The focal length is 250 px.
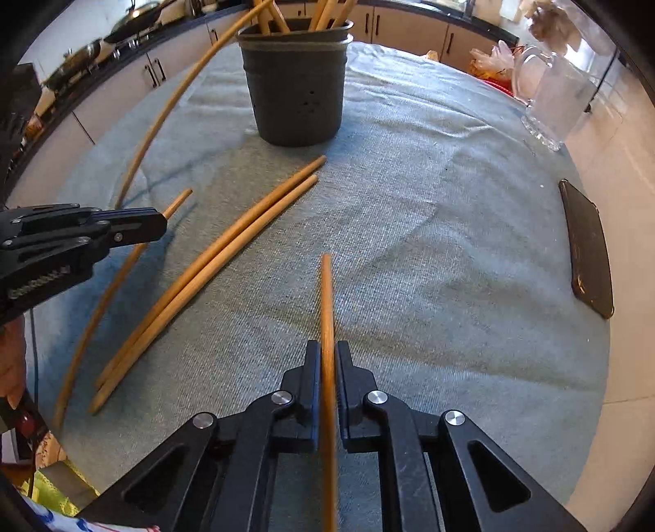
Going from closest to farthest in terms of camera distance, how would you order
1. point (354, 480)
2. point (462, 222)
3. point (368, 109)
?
point (354, 480) → point (462, 222) → point (368, 109)

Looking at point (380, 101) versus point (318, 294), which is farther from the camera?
point (380, 101)

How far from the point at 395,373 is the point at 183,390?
119mm

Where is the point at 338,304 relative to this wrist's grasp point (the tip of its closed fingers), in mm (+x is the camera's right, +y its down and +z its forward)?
(8, -25, 8)

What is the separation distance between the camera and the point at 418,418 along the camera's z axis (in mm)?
71

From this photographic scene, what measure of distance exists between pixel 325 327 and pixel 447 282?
8.0cm

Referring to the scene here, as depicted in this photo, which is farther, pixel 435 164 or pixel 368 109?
pixel 368 109

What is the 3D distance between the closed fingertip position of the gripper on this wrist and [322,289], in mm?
34

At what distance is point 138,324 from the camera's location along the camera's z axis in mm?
127

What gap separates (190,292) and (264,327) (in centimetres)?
4.9

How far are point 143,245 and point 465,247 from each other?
226mm

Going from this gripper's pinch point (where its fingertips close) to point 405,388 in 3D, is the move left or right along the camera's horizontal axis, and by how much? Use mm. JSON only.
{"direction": "right", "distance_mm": 42}

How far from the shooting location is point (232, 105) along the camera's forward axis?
0.214 m

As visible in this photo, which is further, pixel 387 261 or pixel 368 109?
pixel 368 109

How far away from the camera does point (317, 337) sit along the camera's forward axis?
0.429ft

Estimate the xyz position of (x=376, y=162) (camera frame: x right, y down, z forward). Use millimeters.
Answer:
(42, -93, 176)

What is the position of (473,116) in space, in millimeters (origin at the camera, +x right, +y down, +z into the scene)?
(183, -202, 214)

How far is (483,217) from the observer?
159 millimetres

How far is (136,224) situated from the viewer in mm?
118

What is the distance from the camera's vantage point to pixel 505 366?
121 millimetres

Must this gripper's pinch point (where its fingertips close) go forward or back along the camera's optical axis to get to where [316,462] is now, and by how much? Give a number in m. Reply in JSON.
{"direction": "back", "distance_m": 0.024}

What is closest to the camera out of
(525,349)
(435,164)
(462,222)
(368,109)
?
(525,349)

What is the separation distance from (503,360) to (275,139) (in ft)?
0.755

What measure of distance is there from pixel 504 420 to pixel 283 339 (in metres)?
0.145

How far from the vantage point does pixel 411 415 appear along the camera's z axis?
68mm

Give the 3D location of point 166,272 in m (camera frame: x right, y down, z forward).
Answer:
(-0.105, -0.007, 0.145)

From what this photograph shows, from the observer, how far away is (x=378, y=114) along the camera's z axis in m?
0.201
